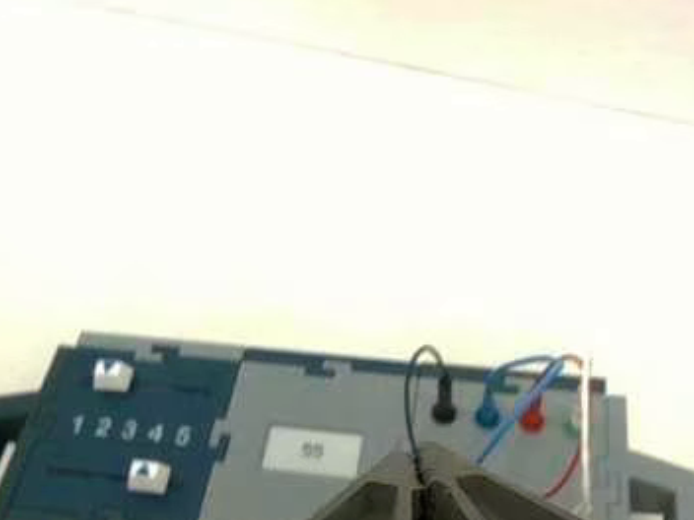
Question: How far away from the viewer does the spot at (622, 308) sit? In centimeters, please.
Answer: 56.9 cm

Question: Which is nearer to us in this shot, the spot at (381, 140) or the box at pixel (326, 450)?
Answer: the box at pixel (326, 450)

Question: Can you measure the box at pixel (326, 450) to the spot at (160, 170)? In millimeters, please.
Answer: 349 mm

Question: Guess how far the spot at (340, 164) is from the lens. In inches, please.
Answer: 26.8 in

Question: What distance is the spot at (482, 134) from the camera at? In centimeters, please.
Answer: 69.0 cm

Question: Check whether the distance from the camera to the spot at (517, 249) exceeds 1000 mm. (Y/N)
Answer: N

